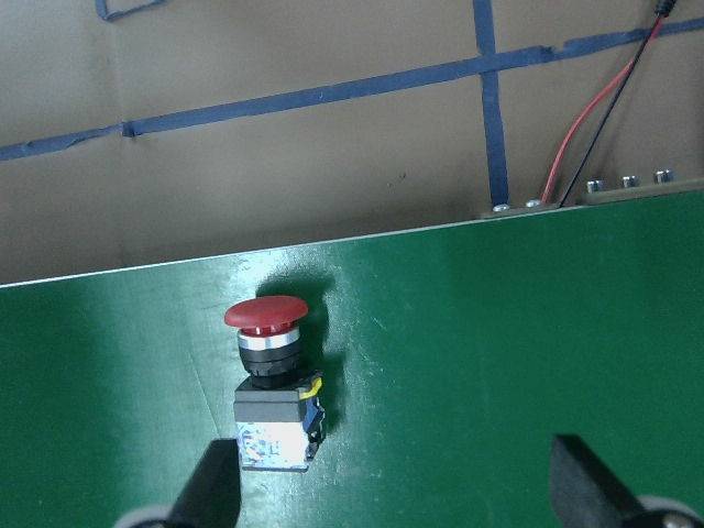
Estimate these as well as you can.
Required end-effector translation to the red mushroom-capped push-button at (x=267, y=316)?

Shift 5.3 cm left, 2.4 cm up and 8.6 cm forward.

